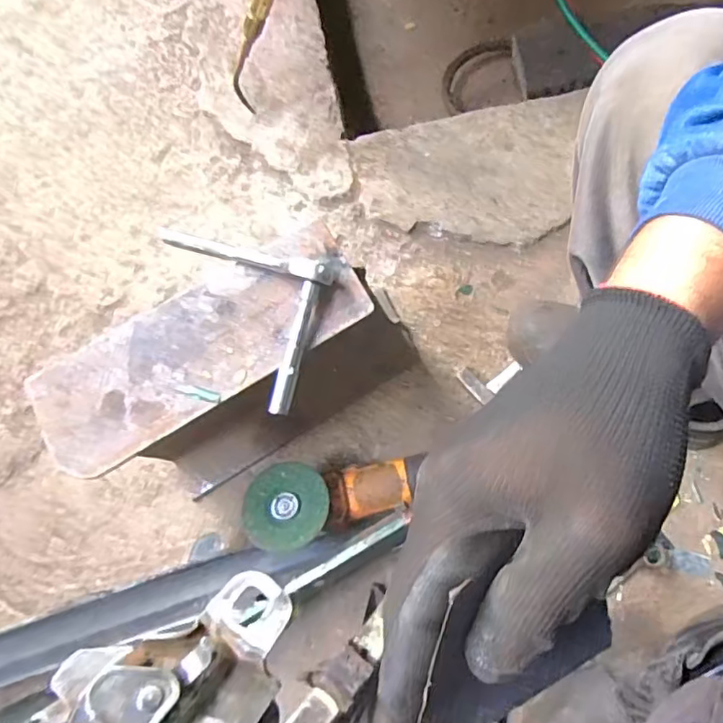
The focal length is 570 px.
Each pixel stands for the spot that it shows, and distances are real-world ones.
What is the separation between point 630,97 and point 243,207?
698mm

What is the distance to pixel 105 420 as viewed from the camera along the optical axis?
597 millimetres

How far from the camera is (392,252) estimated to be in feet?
2.779

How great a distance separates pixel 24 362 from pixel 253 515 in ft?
1.503

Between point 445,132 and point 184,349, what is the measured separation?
0.534 meters

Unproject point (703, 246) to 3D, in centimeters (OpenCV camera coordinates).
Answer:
(13.1, -4.4, 19.3)

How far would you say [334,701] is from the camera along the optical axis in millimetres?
635

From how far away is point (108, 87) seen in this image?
3.327ft

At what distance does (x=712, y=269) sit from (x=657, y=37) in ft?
0.654

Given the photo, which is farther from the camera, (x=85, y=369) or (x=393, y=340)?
(x=393, y=340)

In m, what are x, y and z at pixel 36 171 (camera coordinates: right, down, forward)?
(-0.499, -0.309, 0.995)

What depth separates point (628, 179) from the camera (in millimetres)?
325

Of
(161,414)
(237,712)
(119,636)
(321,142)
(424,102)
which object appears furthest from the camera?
(424,102)

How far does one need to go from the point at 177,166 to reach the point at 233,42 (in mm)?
237

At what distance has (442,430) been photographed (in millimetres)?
776

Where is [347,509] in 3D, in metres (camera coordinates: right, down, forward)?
(-0.008, 0.174, 0.717)

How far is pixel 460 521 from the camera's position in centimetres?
19.3

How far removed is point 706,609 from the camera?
633 mm

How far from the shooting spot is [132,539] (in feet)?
2.733

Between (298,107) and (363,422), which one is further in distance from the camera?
(298,107)

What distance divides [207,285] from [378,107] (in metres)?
0.610

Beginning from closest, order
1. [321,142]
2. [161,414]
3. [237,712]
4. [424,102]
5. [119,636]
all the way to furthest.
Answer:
[237,712] → [161,414] → [119,636] → [321,142] → [424,102]

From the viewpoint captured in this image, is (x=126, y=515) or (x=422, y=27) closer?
(x=126, y=515)
